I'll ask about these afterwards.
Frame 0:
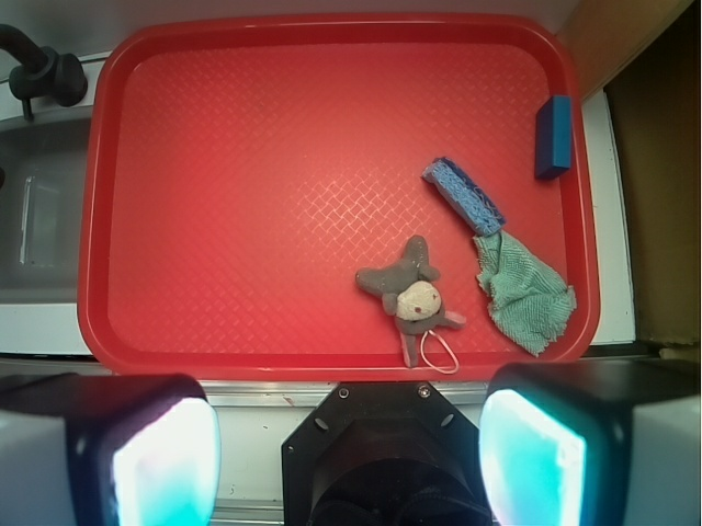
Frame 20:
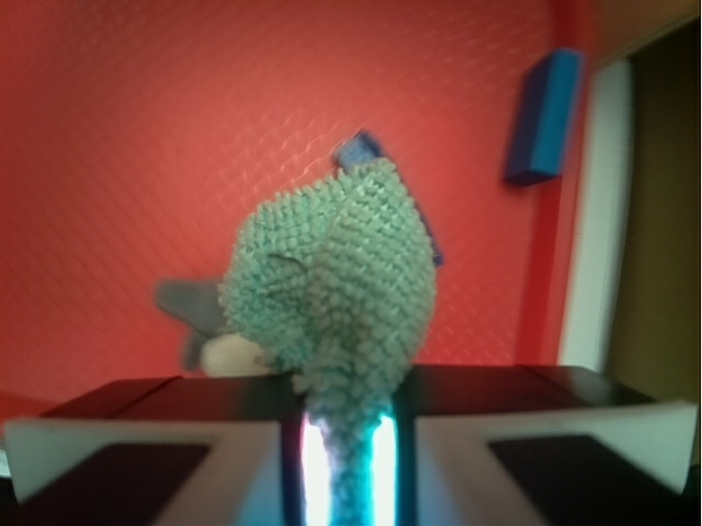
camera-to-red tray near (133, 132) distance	18.6 centimetres
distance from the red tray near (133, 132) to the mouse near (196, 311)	10.2 centimetres
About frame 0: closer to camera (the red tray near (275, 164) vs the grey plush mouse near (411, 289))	The grey plush mouse
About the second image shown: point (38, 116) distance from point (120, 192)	6.2 centimetres
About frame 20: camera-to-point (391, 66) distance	19.7 centimetres
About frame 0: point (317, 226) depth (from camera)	30.9 centimetres
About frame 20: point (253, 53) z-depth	19.0 centimetres
